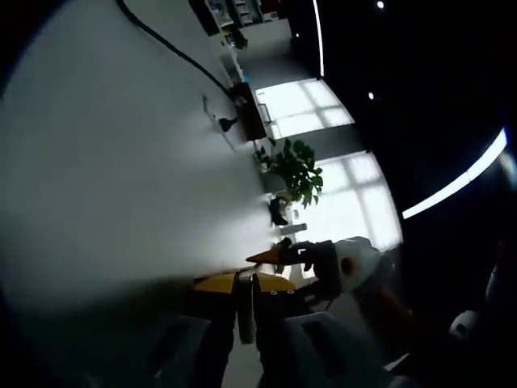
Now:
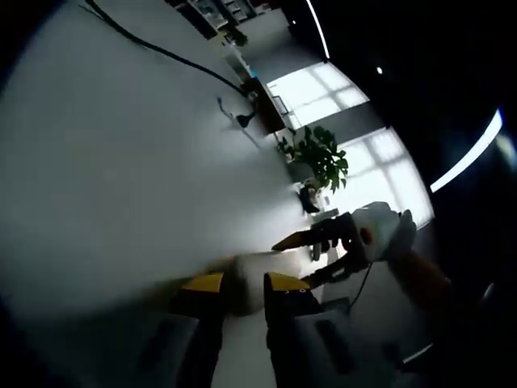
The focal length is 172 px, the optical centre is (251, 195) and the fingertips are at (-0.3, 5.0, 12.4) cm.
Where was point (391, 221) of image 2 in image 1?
[372, 257]
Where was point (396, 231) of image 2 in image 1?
[375, 267]
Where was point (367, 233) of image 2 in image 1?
[350, 264]
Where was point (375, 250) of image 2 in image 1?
[353, 282]
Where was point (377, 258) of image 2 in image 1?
[353, 289]
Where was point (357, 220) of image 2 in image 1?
[340, 250]
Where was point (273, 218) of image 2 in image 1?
[242, 227]
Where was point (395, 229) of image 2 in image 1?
[375, 265]
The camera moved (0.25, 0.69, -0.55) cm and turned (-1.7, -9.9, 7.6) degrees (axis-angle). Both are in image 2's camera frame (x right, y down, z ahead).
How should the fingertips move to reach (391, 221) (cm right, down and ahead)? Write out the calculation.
In image 1: (372, 257)
Lens distortion: too large to triangulate
Depth ≈ 15.0 cm
Right of the camera ≈ 16.5 cm
Down from the camera ≈ 3.0 cm
From the fingertips = (right, down, depth) − fingertips = (16.5, 3.0, 15.0) − (-0.3, 5.0, 12.4) = (16.8, -2.0, 2.6) cm
Between the fingers? no
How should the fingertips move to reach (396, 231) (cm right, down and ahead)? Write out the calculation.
In image 1: (375, 267)
Lens distortion: too large to triangulate
Depth ≈ 14.4 cm
Right of the camera ≈ 17.1 cm
Down from the camera ≈ 4.2 cm
From the fingertips = (right, down, depth) − fingertips = (17.1, 4.2, 14.4) − (-0.3, 5.0, 12.4) = (17.4, -0.8, 2.0) cm
Between the fingers? no
